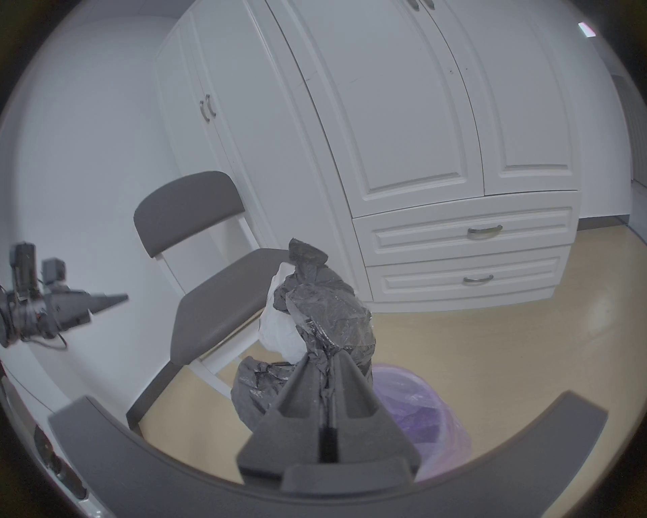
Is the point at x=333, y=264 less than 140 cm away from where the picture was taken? yes
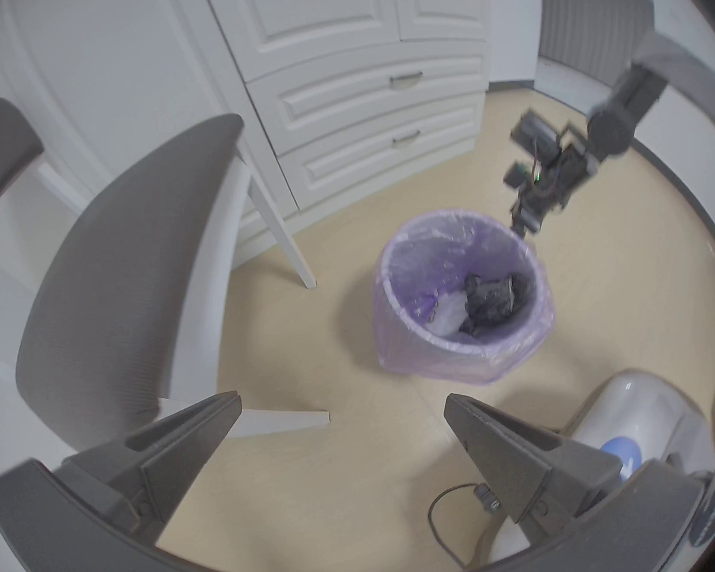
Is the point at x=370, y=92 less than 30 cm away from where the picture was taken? no
